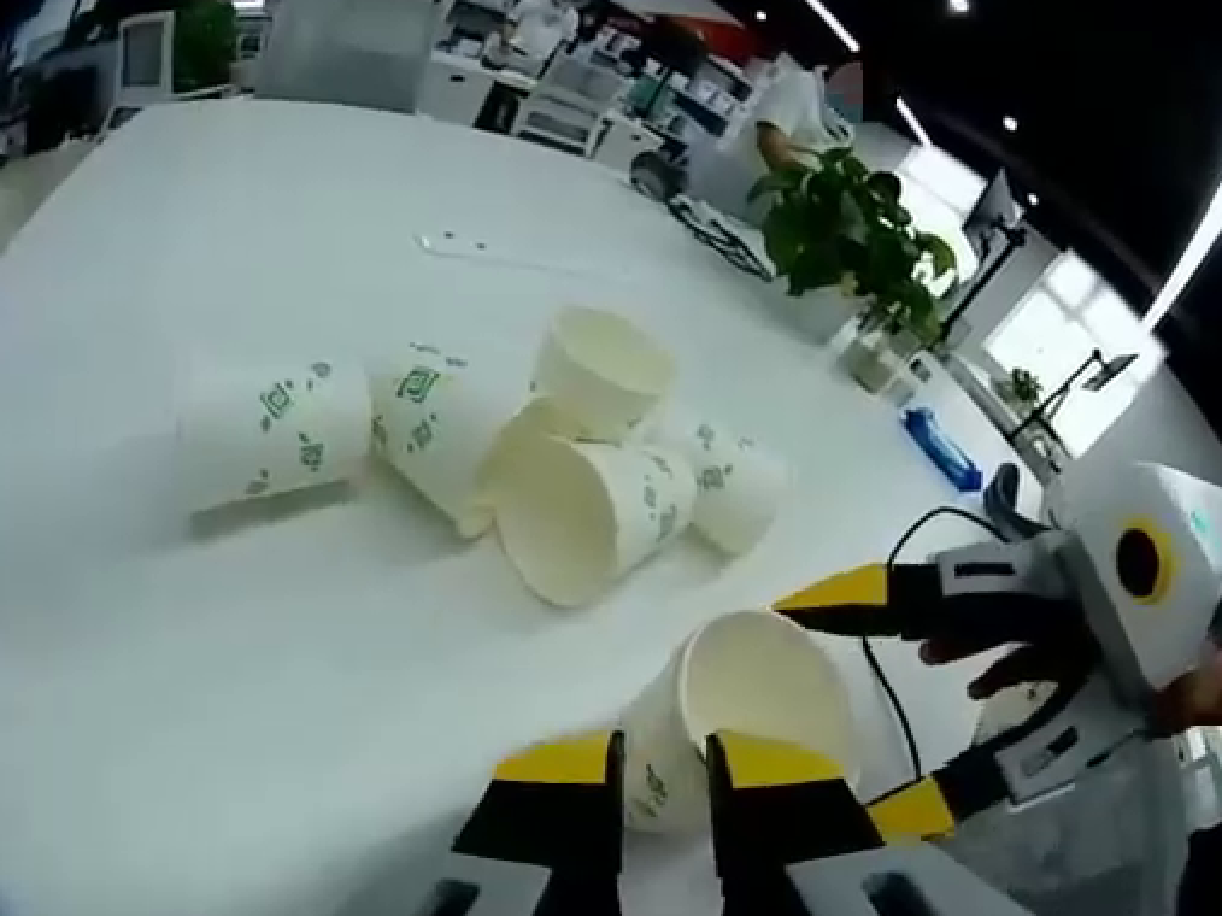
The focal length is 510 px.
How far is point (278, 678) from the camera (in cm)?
14.0
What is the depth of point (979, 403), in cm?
308.0
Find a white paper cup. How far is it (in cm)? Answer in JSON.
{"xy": [598, 372], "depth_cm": 22.5}
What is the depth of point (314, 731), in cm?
13.7
